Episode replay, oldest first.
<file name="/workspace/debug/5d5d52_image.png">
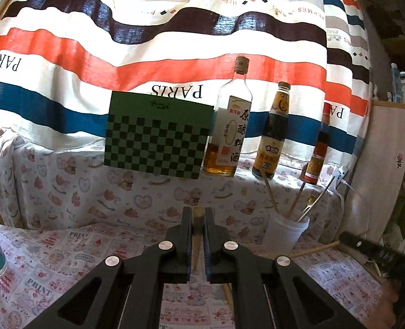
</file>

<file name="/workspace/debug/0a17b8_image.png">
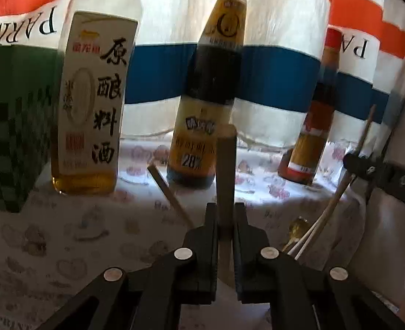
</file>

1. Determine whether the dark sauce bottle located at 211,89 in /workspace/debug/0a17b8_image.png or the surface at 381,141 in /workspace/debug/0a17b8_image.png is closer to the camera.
the dark sauce bottle located at 211,89 in /workspace/debug/0a17b8_image.png
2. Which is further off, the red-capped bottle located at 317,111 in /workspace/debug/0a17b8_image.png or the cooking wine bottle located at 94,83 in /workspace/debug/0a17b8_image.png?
the red-capped bottle
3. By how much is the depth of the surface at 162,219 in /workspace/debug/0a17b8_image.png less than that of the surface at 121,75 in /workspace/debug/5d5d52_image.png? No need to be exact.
3in
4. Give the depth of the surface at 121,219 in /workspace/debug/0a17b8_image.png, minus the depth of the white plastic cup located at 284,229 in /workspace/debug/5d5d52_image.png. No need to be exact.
-4in
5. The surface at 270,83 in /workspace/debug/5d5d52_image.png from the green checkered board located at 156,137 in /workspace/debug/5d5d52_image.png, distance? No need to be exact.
12in
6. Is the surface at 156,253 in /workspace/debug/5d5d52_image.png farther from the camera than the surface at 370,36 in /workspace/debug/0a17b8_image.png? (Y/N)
N
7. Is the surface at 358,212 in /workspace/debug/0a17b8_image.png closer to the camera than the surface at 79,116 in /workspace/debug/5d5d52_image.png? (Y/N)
N
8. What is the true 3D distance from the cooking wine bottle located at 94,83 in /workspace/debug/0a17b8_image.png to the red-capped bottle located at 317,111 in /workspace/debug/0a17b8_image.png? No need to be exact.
12in
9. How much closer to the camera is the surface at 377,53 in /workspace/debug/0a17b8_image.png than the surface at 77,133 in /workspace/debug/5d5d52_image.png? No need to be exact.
2in
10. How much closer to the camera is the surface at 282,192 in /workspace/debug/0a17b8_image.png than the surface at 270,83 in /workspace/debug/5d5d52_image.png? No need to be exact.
3in
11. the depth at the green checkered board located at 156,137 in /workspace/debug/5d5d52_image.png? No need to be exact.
11in
